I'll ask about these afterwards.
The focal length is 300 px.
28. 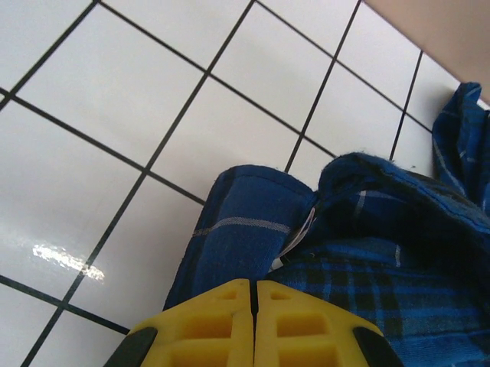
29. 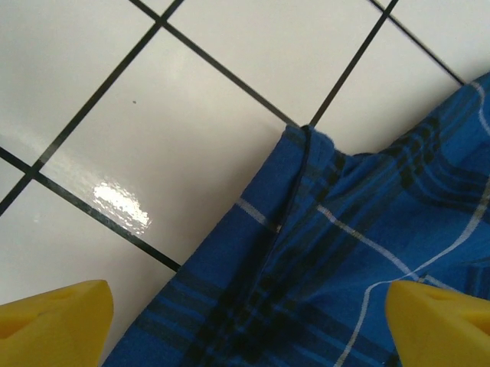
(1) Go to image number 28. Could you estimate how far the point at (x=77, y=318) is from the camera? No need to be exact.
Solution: 19 cm
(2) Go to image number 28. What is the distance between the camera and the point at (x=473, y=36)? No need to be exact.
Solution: 33 cm
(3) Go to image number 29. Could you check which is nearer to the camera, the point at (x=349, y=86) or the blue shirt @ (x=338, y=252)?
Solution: The blue shirt @ (x=338, y=252)
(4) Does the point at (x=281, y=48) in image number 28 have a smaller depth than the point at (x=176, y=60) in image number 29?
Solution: No
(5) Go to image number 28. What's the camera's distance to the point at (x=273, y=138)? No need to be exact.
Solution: 27 cm
